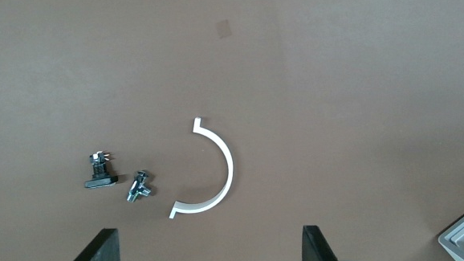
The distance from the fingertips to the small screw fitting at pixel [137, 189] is 0.449m.
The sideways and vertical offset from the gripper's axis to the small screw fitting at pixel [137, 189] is 0.166m left and 0.108m down.
